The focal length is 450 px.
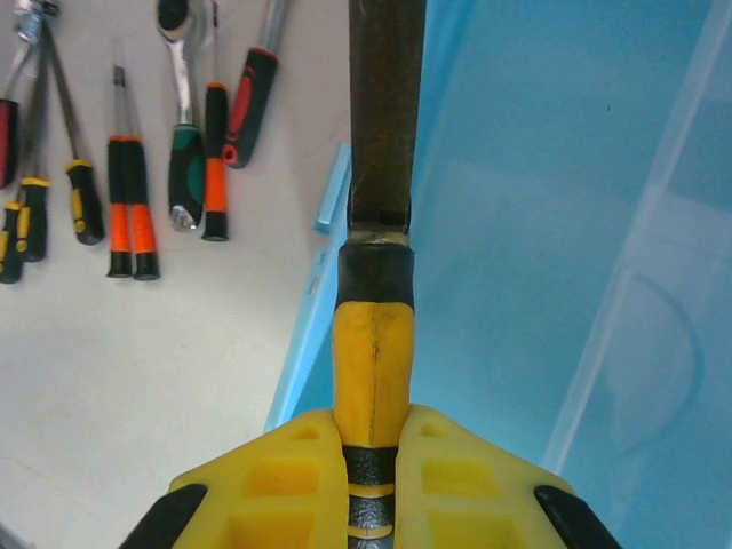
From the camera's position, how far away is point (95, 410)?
1.024ft

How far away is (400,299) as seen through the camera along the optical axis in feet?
0.26

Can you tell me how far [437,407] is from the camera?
22.6 cm

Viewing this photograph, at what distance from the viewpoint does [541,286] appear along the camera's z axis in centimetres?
20.9

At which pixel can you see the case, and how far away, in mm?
(549,229), 208 mm

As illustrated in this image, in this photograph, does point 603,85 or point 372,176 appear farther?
point 603,85

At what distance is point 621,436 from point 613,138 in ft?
0.43

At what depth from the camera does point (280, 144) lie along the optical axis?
0.26 meters

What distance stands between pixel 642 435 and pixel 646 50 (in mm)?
168

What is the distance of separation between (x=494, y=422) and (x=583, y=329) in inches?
2.38

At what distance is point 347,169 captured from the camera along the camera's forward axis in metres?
0.17

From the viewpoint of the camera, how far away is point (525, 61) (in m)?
0.21

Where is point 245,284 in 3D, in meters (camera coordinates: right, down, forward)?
(-0.071, 0.006, 0.269)

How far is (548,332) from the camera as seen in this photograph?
208 mm

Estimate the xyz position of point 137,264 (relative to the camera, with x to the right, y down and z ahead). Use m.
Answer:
(-0.144, -0.006, 0.286)

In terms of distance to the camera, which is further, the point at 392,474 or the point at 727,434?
the point at 727,434

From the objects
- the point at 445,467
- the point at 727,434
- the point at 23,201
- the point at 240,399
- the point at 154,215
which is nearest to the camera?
the point at 445,467

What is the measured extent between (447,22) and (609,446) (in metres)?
0.21
